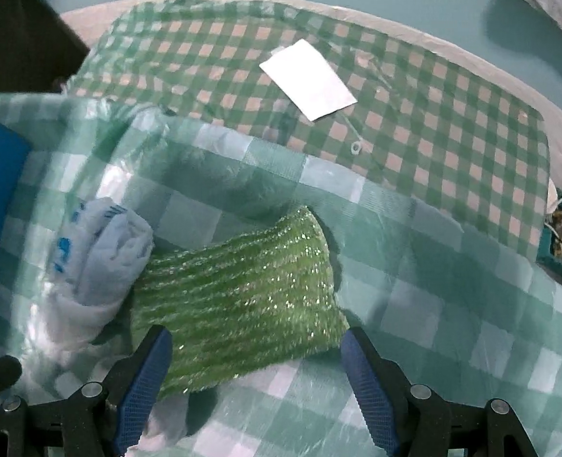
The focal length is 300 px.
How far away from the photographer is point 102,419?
0.187ft

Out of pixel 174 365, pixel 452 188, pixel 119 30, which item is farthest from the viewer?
pixel 119 30

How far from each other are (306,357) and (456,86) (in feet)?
2.174

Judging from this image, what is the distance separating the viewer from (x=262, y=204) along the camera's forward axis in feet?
0.544

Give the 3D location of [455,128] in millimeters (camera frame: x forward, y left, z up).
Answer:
(523, -366, 214)

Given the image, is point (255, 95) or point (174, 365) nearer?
point (174, 365)

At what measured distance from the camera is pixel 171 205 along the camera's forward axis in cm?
16.9

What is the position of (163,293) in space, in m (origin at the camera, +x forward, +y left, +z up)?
(0.141, 0.060, -0.033)

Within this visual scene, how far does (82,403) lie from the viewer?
0.058 meters

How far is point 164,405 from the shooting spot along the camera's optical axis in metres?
0.119

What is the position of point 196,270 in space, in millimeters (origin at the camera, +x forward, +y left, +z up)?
(148, 44, -21)

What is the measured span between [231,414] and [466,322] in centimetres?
15.0

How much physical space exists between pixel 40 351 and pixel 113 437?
17.6 centimetres

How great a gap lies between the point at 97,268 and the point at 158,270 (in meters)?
0.036

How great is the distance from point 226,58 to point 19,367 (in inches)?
26.47

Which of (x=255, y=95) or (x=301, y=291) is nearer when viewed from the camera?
(x=301, y=291)

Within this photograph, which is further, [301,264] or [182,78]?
[182,78]

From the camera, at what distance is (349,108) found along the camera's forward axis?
0.531 m

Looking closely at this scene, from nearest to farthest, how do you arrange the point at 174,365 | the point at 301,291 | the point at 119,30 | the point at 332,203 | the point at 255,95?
the point at 174,365
the point at 301,291
the point at 332,203
the point at 255,95
the point at 119,30

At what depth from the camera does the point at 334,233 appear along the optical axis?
161mm

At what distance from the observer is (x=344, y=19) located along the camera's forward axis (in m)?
0.549

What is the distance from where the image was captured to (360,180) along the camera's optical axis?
16.5cm

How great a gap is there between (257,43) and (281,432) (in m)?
0.693
